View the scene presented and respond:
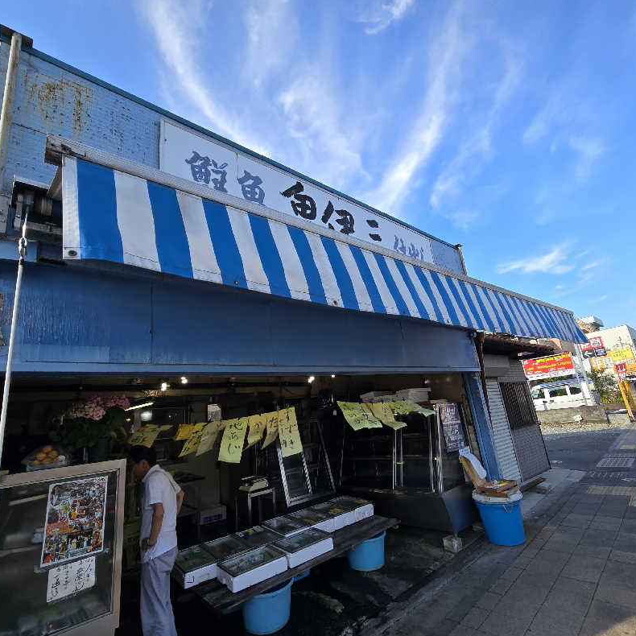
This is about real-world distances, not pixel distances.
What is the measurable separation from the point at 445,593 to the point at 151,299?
559cm

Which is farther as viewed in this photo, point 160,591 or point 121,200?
point 160,591

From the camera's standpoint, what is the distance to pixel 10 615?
292 cm

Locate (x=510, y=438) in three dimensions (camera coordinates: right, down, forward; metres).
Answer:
(5.27, 3.30, 9.30)

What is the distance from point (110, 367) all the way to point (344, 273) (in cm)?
255

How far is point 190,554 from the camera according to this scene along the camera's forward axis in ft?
15.5

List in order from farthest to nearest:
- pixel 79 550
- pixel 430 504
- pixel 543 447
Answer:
pixel 543 447 → pixel 430 504 → pixel 79 550

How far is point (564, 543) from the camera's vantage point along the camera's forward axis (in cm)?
613

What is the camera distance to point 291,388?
9.48m

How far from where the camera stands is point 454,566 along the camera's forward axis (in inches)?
221

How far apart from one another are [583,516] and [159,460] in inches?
378

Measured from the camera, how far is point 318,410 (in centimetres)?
907

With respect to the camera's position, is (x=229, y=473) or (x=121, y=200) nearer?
(x=121, y=200)

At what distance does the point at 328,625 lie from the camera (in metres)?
4.33

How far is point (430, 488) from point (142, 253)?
261 inches

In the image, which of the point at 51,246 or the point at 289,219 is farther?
the point at 289,219

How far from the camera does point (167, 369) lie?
10.5 feet

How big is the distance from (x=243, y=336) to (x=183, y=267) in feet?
4.09

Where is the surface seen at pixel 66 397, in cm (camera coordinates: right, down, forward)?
(-494, 155, 662)

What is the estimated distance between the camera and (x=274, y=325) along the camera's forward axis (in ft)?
13.5

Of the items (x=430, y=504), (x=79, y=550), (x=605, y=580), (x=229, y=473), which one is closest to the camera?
(x=79, y=550)

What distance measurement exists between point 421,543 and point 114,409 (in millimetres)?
6051

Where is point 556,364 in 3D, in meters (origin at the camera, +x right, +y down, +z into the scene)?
(17.83, 3.45, 25.34)
